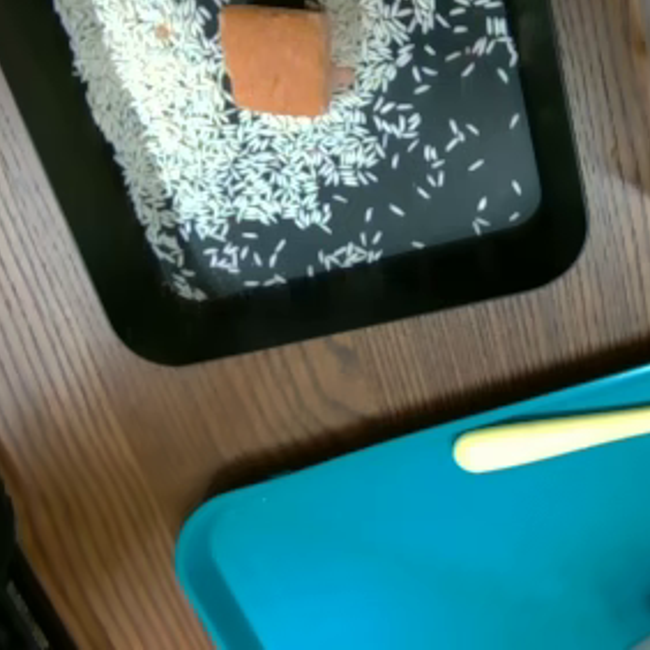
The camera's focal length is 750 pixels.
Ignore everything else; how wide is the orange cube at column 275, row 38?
about 0.037m
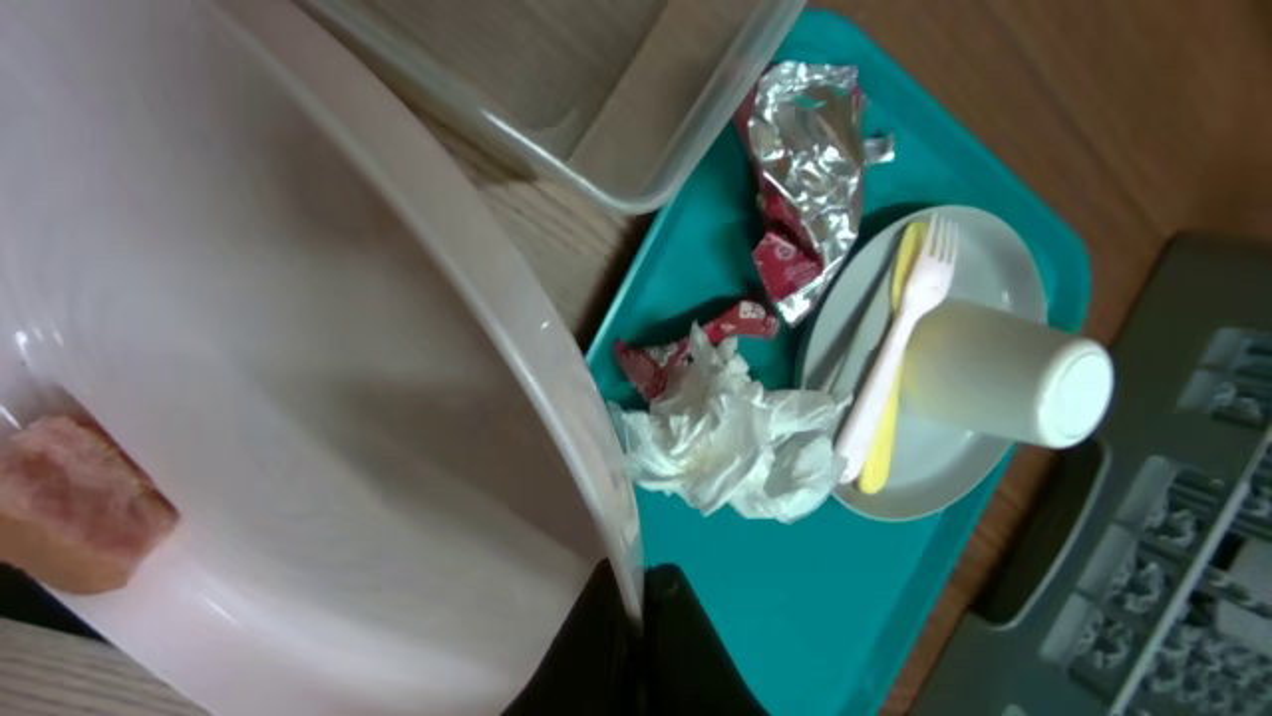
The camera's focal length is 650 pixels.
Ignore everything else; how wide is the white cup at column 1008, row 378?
about 0.063m
